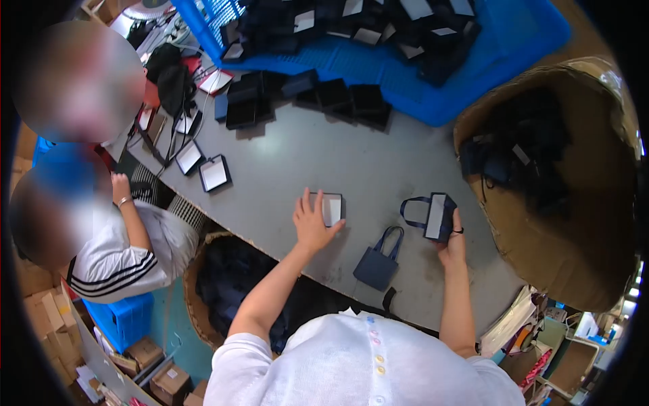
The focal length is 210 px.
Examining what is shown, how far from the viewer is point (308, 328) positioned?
362 mm

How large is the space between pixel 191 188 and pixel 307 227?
0.39 meters

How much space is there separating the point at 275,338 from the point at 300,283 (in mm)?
297

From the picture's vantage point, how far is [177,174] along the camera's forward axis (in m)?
0.53

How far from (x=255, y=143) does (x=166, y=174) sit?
0.34 metres

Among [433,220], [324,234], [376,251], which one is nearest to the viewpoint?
[433,220]

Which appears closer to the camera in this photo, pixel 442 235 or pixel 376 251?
pixel 442 235

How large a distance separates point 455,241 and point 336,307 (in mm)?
304

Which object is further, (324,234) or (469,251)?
(469,251)

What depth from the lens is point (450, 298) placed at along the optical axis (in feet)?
1.20

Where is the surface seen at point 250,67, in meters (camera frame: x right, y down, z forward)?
(-0.275, -0.464, 0.544)

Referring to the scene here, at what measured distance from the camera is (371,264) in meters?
0.57

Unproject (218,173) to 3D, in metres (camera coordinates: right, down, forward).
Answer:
(-0.325, -0.096, 0.525)

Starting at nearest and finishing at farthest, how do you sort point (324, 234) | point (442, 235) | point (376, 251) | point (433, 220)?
point (442, 235)
point (433, 220)
point (324, 234)
point (376, 251)

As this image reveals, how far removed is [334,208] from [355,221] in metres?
0.07

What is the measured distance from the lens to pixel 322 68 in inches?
21.63

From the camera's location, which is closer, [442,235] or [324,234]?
[442,235]

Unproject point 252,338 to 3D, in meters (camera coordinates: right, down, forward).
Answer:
(-0.125, 0.203, 0.261)

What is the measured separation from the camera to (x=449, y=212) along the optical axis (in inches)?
14.89

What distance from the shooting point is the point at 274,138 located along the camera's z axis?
0.56 m

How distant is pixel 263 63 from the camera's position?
541 mm

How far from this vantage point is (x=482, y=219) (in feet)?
1.98

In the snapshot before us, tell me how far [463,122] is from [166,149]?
934mm
